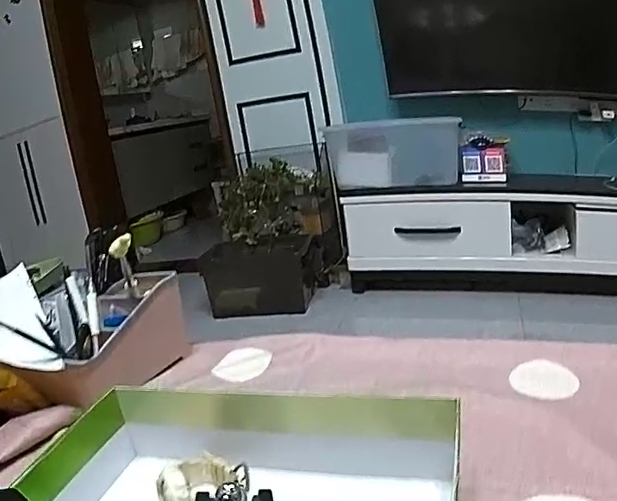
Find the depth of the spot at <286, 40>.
About 2090 millimetres.

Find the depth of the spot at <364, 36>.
About 2011 millimetres.

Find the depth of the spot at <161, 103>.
About 4157 millimetres.

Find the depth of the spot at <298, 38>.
About 2073 millimetres.

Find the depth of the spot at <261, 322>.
About 1856 millimetres.

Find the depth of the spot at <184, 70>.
About 4014 millimetres.

